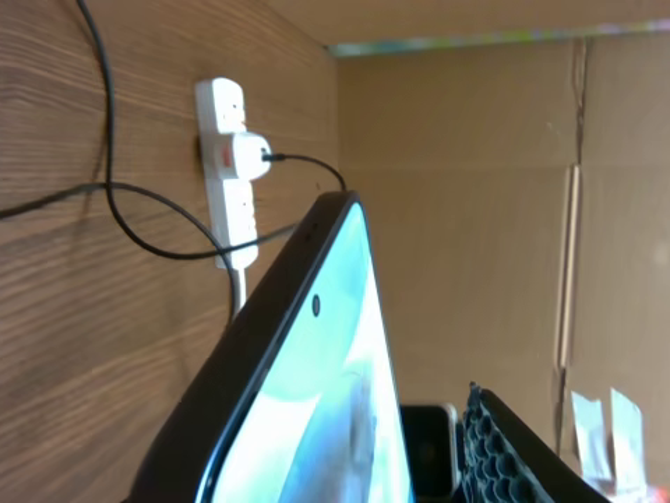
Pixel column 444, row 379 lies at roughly 91 centimetres from the camera.
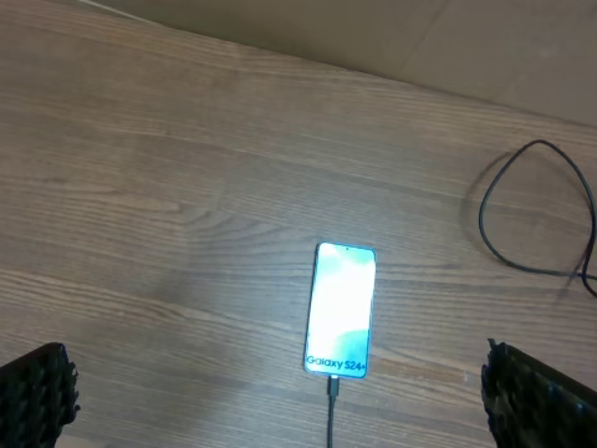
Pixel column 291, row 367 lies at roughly 48 centimetres from the camera.
